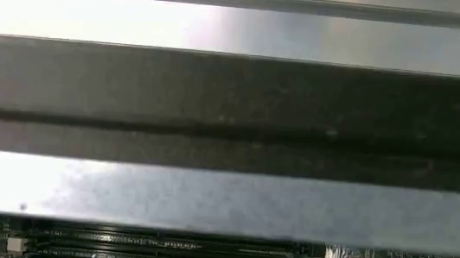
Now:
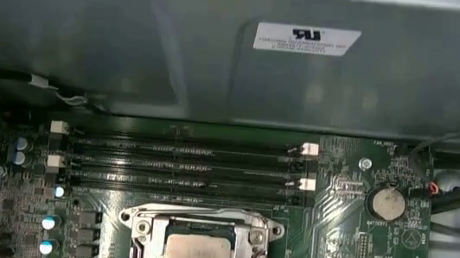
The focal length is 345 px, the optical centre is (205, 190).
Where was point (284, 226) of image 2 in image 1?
out of view
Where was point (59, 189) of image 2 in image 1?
out of view
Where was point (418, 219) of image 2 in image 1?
out of view
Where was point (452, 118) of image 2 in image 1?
out of view
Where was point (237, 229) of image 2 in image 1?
out of view
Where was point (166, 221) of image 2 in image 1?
out of view
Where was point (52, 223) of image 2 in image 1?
out of view
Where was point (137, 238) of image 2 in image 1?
out of view
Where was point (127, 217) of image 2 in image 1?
out of view
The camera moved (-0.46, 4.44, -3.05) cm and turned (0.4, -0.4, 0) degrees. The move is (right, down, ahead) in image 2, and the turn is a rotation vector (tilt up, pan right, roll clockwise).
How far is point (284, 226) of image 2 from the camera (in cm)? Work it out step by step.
In image 1: out of view, so can't triangulate
Depth ≈ 21.3 cm
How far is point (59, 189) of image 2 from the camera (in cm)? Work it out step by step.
In image 1: out of view, so can't triangulate
Depth ≈ 20.5 cm
